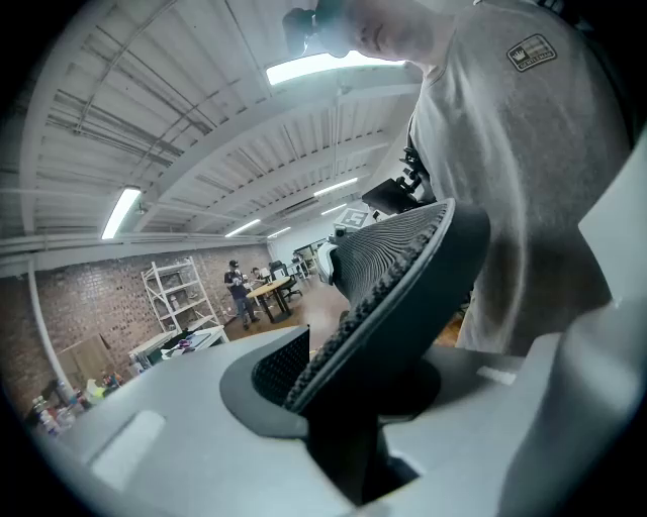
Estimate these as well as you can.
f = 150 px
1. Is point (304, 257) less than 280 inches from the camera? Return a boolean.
True
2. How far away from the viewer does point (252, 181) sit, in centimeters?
291 centimeters.
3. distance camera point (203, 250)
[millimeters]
3855 millimeters.
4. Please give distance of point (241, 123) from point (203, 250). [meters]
3.94 meters.
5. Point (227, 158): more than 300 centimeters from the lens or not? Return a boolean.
False
